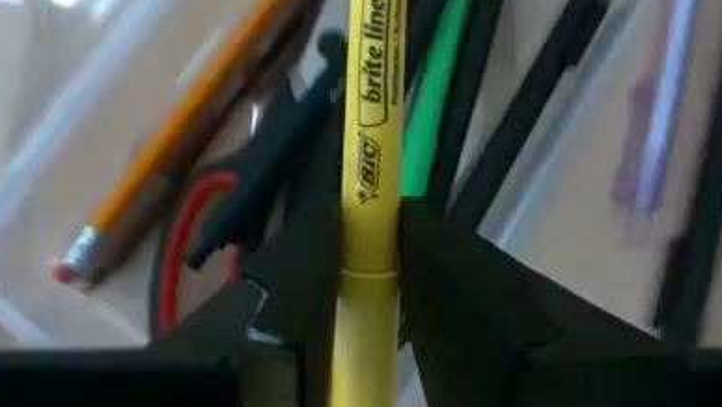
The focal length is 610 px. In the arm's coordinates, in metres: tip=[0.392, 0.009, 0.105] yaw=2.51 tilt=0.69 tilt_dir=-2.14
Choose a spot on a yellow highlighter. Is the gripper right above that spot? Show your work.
Yellow highlighter: pixel (368, 55)
Spot straight below the gripper: (368, 222)
Offset right in the image ≈ 0.000 m
Offset up in the image ≈ 0.025 m
Image right, in the arm's axes = (cos(yaw), sin(yaw)) = (cos(2.51), sin(2.51)) = (-0.807, 0.590)
Image up, in the arm's axes = (-sin(yaw), cos(yaw)) = (-0.590, -0.807)
Move = offset right × image right + offset up × image up = 0.000 × (-0.807, 0.590) + 0.025 × (-0.590, -0.807) = (-0.015, -0.020) m
Goal = tip + move = (0.392, 0.009) + (-0.015, -0.020) = (0.377, -0.011) m
Distance to move = √((-0.015)² + (-0.020)²) = 0.025 m
Lined up (within 0.02 m)? 0.025 ≥ 0.02, so no
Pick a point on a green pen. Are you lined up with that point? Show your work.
Green pen: pixel (431, 99)
Spot straight below the gripper: (368, 222)
Offset right in the image ≈ 0.027 m
Offset up in the image ≈ 0.058 m
Image right, in the arm's axes = (cos(yaw), sin(yaw)) = (cos(2.51), sin(2.51)) = (-0.807, 0.590)
Image up, in the arm's axes = (-sin(yaw), cos(yaw)) = (-0.590, -0.807)
Move = offset right × image right + offset up × image up = 0.027 × (-0.807, 0.590) + 0.058 × (-0.590, -0.807) = (-0.056, -0.031) m
Goal = tip + move = (0.392, 0.009) + (-0.056, -0.031) = (0.336, -0.022) m
Distance to move = √((-0.056)² + (-0.031)²) = 0.064 m
Lined up (within 0.02 m)? 0.064 ≥ 0.02, so no
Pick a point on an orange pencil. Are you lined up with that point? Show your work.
Orange pencil: pixel (193, 103)
Spot straight below the gripper: (368, 222)
Offset right in the image ≈ -0.059 m
Offset up in the image ≈ 0.061 m
Image right, in the arm's axes = (cos(yaw), sin(yaw)) = (cos(2.51), sin(2.51)) = (-0.807, 0.590)
Image up, in the arm's axes = (-sin(yaw), cos(yaw)) = (-0.590, -0.807)
Move = offset right × image right + offset up × image up = -0.059 × (-0.807, 0.590) + 0.061 × (-0.590, -0.807) = (0.012, -0.084) m
Goal = tip + move = (0.392, 0.009) + (0.012, -0.084) = (0.404, -0.075) m
Distance to move = √(0.012² + (-0.084)²) = 0.085 m
Lined up (within 0.02 m)? 0.085 ≥ 0.02, so no
